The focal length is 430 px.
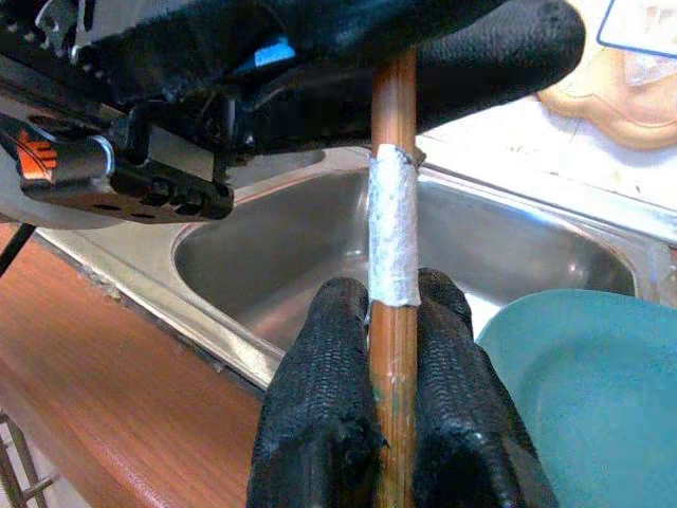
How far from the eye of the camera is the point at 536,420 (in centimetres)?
18.7

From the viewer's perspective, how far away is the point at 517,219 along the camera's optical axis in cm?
49.2

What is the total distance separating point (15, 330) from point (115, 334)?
54mm

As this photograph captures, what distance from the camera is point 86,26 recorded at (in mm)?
71

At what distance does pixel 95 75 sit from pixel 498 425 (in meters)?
0.086

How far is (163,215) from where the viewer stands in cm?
10.5

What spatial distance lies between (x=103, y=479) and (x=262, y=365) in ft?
0.280

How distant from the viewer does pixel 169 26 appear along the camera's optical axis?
0.206ft

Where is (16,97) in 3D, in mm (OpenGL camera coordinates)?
(-53, 25, -70)

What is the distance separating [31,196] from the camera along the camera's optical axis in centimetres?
9.4

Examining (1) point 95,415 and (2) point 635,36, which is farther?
(2) point 635,36

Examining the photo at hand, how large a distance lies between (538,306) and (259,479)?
215 millimetres

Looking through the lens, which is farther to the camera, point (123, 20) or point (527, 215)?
point (527, 215)

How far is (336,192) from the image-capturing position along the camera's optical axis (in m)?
0.535

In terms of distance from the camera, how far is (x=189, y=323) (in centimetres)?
25.5

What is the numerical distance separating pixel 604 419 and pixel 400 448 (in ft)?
0.621

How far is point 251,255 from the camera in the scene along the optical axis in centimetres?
44.1

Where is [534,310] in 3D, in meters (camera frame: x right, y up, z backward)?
(0.107, -0.032, -0.229)

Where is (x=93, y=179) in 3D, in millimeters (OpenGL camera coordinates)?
(-47, 14, -82)

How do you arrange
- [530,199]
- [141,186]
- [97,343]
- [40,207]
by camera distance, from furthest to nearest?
[530,199] > [97,343] > [40,207] > [141,186]

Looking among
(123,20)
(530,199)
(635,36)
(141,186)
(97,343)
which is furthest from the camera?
(530,199)

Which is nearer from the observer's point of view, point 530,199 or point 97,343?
point 97,343

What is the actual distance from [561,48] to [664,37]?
46.5 centimetres
